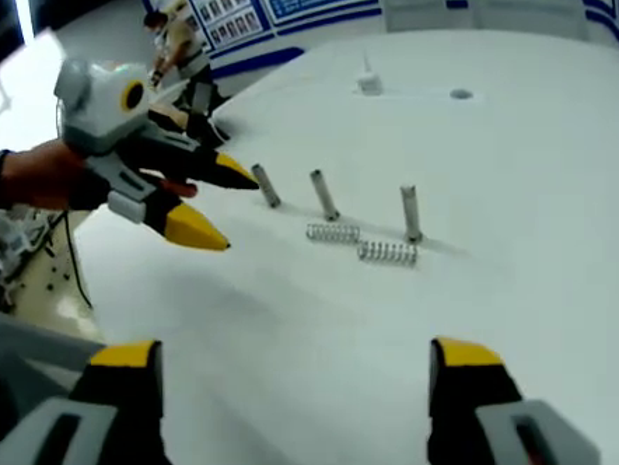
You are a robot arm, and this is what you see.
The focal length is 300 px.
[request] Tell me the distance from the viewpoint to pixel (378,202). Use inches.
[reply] approx. 11.7 inches
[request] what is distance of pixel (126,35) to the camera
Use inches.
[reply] approx. 118.2 inches
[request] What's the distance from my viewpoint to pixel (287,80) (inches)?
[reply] approx. 29.8 inches
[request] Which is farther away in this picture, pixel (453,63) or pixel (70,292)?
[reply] pixel (70,292)
